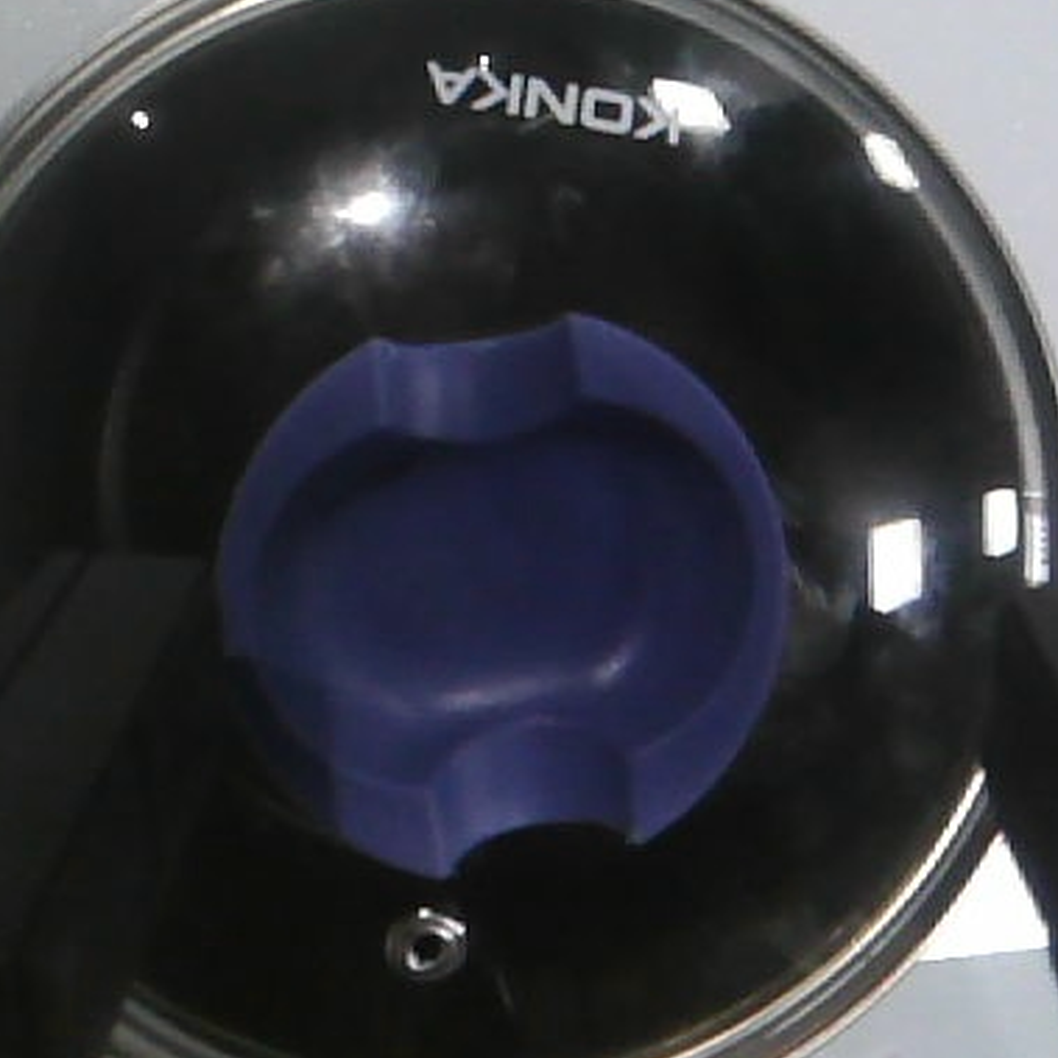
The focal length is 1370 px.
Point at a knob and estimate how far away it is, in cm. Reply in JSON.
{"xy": [506, 582], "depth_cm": 15.2}
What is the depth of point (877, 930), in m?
0.199
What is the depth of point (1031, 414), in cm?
20.3
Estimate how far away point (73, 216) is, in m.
0.193
